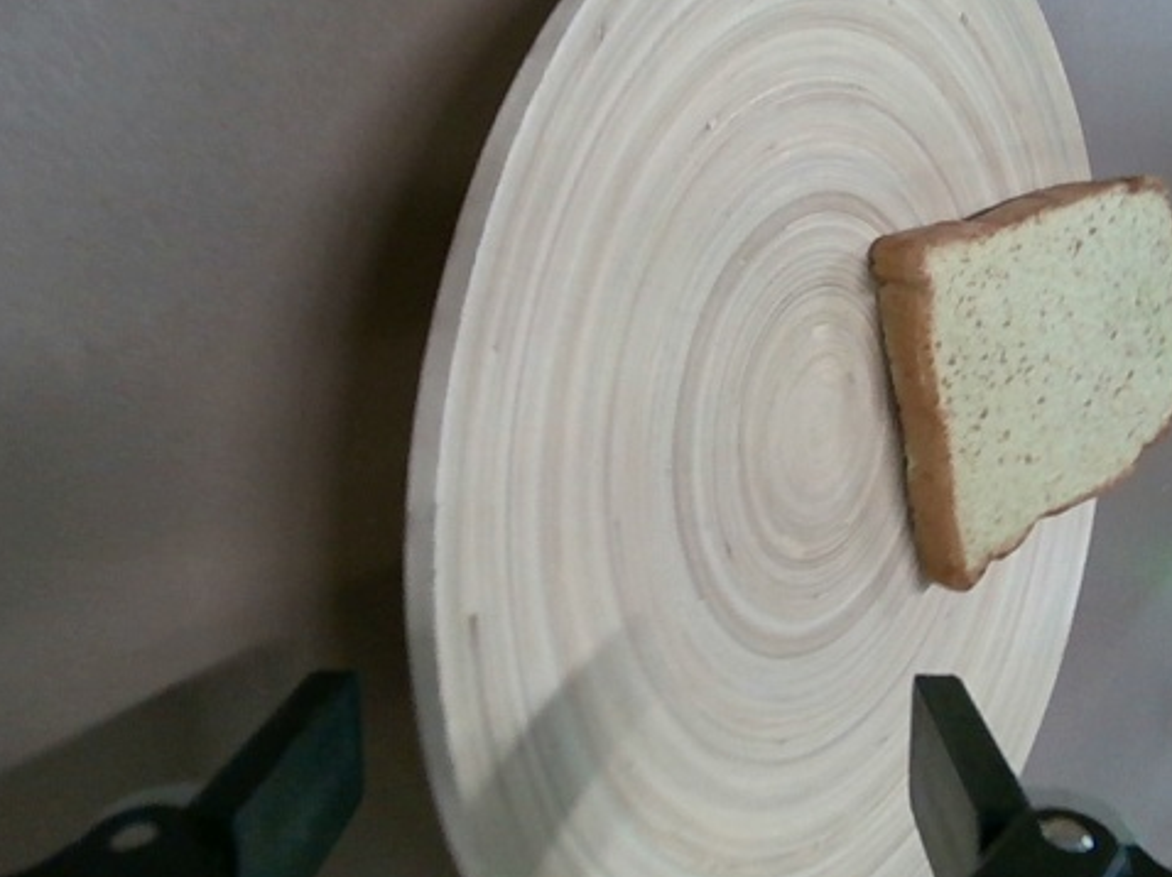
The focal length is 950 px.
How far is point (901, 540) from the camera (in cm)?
30.7
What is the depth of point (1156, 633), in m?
0.597
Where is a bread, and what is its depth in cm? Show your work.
Location: (1038, 319)
Edges: (1018, 199), (1068, 507)
Size in pixels = √((1068 − 1018)² + (507 − 199)²) = 312 px
Real size ≈ 10.7 cm
Depth = focal length × real size / size in pixels = 950 × 10.7 / 312 = 32.6 cm
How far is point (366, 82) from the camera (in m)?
0.172
